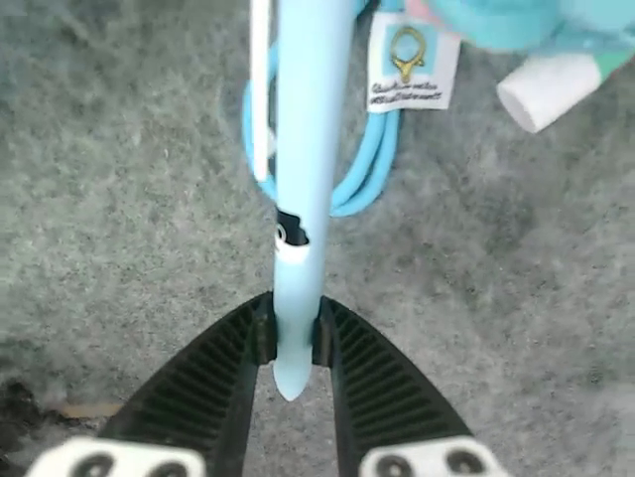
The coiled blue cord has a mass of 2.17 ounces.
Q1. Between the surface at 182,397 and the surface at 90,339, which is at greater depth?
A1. The surface at 90,339

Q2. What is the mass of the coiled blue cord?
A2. The coiled blue cord has a mass of 2.17 ounces.

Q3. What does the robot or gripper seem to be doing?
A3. It seems to be gripping a long light blue object to pick it up or move it.

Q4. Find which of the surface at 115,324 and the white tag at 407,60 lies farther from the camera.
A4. The surface at 115,324

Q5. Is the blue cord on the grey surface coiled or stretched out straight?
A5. The blue cord is coiled in loops.

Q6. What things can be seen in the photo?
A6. Light blue stick-like object, black gripper fingers, coiled blue cord, white tag, thin white stick, white cylinder, teal objects, grey surface

